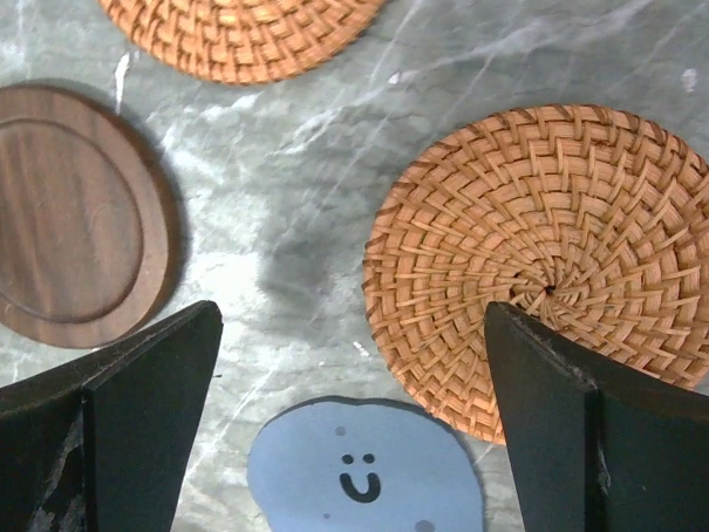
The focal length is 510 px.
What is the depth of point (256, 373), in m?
0.18
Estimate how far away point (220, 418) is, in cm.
18.5
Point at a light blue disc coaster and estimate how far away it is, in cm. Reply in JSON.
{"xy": [360, 468], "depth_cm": 18.0}
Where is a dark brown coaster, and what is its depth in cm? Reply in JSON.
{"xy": [53, 209], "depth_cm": 16.7}
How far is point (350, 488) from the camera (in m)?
0.18
